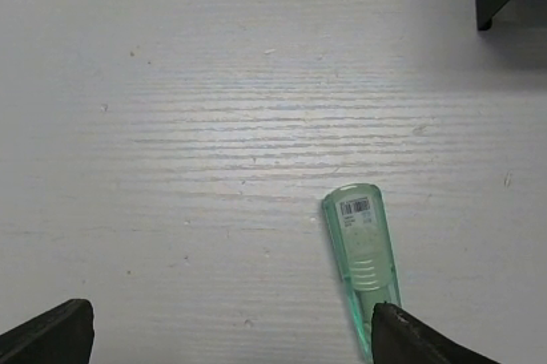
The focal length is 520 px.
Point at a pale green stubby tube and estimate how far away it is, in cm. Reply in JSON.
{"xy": [354, 210], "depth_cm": 23.6}
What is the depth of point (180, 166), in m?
0.250
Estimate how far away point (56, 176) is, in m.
0.250
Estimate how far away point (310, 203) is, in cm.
25.0
